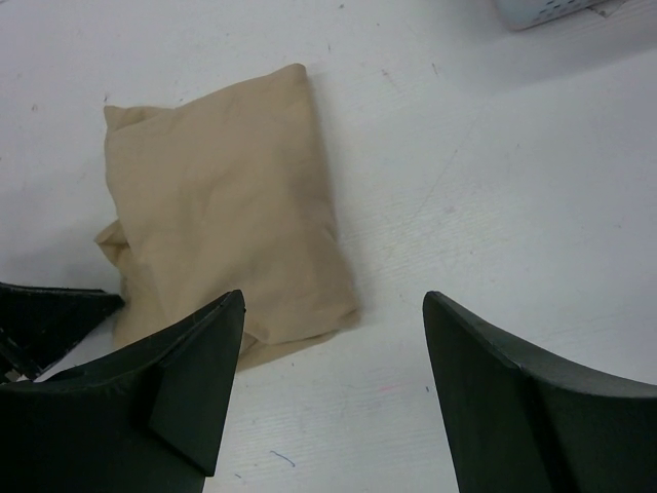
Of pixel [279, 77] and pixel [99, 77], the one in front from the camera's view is pixel [279, 77].
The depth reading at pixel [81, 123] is 41.9 centimetres.
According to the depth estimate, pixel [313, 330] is 32.1 centimetres from the camera.
